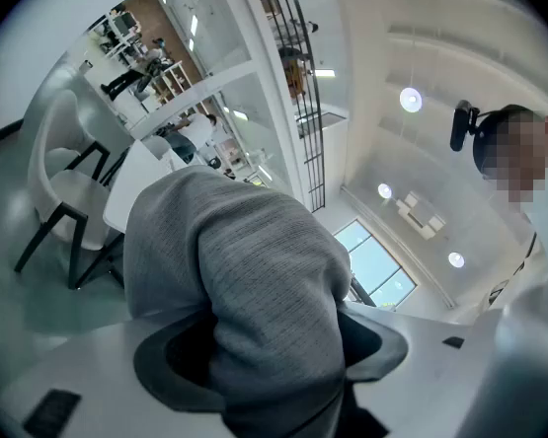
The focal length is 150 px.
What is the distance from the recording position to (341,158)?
202.03 inches

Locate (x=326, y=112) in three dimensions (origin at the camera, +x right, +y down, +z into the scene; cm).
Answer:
(186.6, -385.8, 464.1)

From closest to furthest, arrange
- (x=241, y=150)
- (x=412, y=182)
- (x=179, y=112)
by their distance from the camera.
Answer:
(x=179, y=112) → (x=241, y=150) → (x=412, y=182)

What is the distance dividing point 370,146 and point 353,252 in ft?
13.361

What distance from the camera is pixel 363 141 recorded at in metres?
4.704

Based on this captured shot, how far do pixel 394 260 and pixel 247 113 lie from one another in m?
7.183

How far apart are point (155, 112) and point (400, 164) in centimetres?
654.3

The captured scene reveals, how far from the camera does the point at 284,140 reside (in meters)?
3.402

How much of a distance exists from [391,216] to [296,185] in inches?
151.14

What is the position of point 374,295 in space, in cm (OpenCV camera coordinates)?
(348.3, 260.7, 419.1)

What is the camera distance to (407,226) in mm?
4347

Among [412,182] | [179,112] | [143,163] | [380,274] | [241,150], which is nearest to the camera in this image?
[143,163]

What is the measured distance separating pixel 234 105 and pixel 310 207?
4.680 m

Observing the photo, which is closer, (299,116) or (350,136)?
(299,116)

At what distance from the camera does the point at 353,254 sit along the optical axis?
16.898ft

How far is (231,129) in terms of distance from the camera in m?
2.860

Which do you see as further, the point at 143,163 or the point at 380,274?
the point at 380,274

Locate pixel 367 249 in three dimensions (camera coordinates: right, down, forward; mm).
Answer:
(3604, 1127, 5105)

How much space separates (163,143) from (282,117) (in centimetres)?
274.3

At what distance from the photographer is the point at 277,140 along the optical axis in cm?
344.3

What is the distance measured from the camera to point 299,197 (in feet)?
16.542

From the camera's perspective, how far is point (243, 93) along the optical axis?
3.337 m
